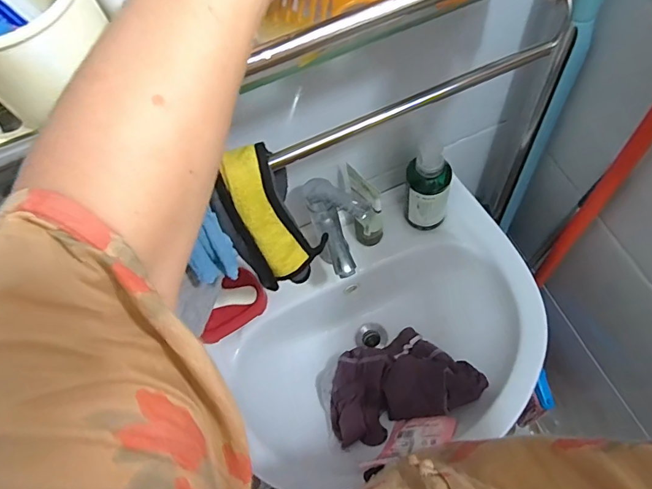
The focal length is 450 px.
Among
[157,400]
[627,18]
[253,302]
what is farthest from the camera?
[253,302]

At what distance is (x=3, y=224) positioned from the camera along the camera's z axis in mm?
178

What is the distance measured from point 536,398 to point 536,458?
76.9cm

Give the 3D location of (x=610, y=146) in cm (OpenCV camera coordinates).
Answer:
(43.3, -14.8, 65.2)

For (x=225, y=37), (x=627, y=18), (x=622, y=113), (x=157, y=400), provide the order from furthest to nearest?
(x=622, y=113) > (x=627, y=18) > (x=225, y=37) > (x=157, y=400)

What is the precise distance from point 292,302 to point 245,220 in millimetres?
373

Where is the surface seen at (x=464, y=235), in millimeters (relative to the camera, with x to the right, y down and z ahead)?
(250, -16, 790)

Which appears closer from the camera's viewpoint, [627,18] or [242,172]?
[242,172]

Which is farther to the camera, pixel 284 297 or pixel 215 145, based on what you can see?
pixel 284 297

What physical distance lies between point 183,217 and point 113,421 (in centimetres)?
9.5

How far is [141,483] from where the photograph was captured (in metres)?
0.16

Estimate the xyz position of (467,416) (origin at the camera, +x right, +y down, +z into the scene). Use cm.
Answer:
(22.1, 26.8, 67.0)

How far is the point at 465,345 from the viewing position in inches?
31.74

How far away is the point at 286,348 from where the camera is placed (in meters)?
0.79

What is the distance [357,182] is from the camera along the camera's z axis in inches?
27.21

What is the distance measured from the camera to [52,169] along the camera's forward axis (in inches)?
7.58

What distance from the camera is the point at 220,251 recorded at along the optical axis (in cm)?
45.1

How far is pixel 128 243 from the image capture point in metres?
0.20

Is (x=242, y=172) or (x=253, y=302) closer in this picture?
(x=242, y=172)

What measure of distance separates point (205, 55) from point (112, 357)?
0.438 feet

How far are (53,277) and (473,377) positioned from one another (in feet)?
2.03

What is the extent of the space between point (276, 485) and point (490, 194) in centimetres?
70.6

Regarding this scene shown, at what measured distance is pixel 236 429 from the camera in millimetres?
216
